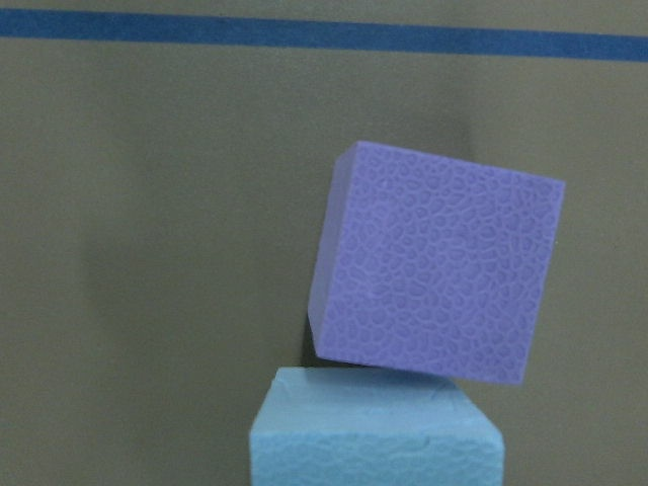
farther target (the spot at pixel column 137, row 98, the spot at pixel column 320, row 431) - The spot at pixel column 137, row 98
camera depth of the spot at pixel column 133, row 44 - 17.4 centimeters
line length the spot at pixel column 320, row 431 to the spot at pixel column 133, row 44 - 15.2 centimeters
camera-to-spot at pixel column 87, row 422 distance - 18.6 centimeters
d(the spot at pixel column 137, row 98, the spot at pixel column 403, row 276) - 12.1 centimeters
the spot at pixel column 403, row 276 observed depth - 12.9 centimeters
